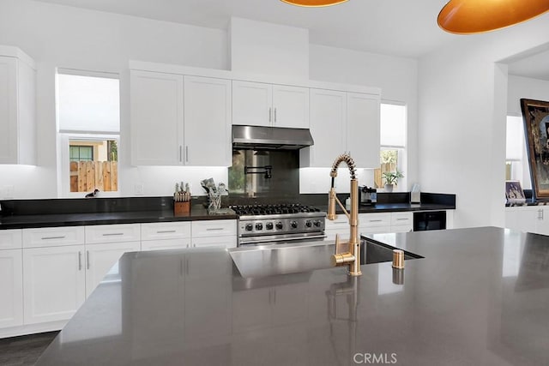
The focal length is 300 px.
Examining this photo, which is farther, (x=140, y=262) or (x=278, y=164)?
(x=278, y=164)

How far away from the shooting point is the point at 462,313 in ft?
2.75

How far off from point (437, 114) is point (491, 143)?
0.94 m

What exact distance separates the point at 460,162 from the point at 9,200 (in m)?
5.16

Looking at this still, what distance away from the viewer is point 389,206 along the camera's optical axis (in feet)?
13.0

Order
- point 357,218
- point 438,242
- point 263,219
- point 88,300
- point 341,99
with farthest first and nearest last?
point 341,99, point 263,219, point 438,242, point 357,218, point 88,300

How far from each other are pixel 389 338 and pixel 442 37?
4.29 metres

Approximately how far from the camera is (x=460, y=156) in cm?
387

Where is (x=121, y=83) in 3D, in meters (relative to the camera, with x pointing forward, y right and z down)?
(3.32, -1.71, -1.11)

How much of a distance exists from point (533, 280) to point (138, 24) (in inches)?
158

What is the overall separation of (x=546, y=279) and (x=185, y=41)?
3.80 meters

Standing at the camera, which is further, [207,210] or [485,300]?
[207,210]

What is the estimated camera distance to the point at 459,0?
1306mm

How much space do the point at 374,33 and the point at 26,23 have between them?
3854mm

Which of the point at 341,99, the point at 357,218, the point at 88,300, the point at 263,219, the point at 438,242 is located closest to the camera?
the point at 88,300

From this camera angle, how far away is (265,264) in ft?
5.29

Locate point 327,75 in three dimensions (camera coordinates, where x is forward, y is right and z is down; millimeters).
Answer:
(4145, 734, -1491)

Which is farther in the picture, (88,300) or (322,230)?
(322,230)

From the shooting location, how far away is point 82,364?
0.60 meters

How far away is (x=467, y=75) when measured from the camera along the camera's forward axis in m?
3.74

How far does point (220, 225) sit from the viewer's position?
9.73 feet

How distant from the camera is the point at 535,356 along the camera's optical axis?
64 centimetres

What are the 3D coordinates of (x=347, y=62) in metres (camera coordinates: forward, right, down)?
(4.25, 1.04, -1.72)
